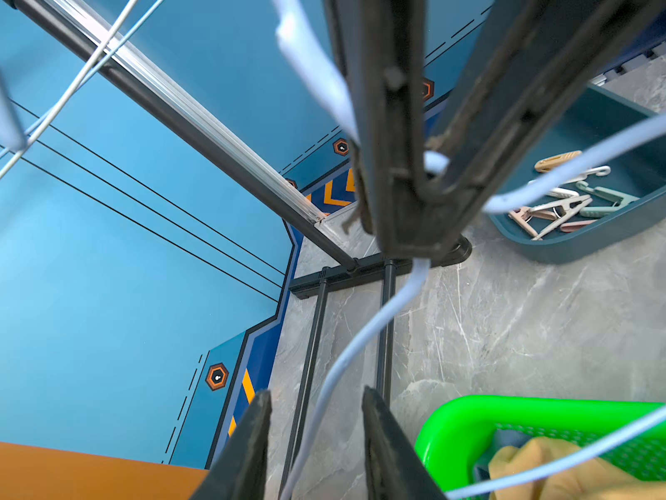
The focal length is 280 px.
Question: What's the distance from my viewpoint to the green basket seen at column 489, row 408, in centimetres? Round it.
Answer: Looks like 24 cm.

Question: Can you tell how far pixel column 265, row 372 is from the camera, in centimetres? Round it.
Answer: It's about 61 cm away.

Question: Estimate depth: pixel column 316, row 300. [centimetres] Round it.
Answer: Its depth is about 62 cm.

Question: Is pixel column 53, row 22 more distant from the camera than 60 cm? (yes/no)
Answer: no

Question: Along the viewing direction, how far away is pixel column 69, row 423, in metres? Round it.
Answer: Estimated at 0.37 m.

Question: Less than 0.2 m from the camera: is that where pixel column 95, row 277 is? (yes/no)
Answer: no

